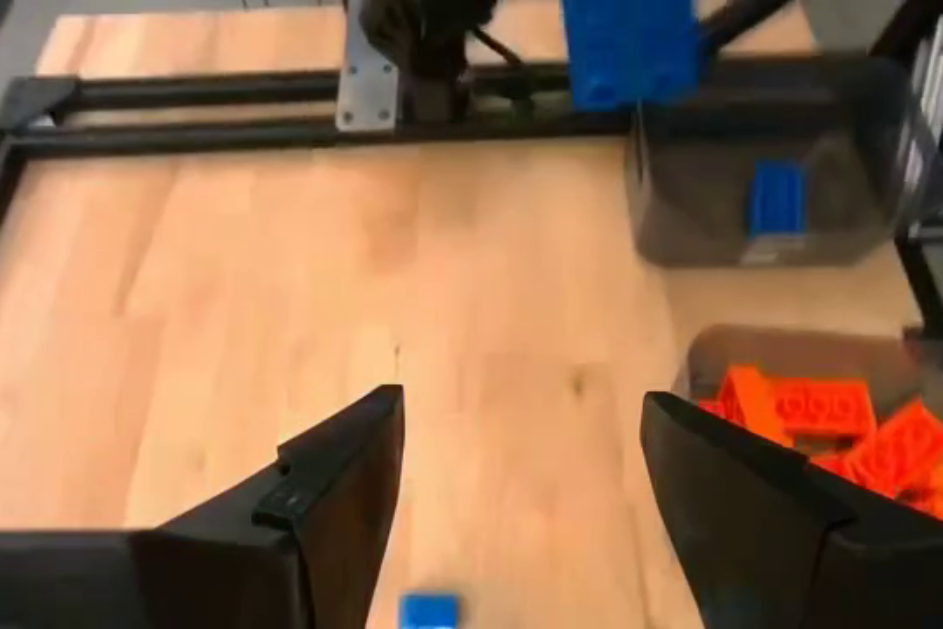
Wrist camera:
The approach depth from the fingertips to the blue block @ [776, 200] is about 335 mm.
The side offset from the fingertips to the orange block @ [744, 392] works out to 150 mm right.
The forward distance from the fingertips along the gripper's axis to the orange block @ [744, 392] is 209 mm.
To bring the tool in line with the blue block @ [776, 200], nudge it right.
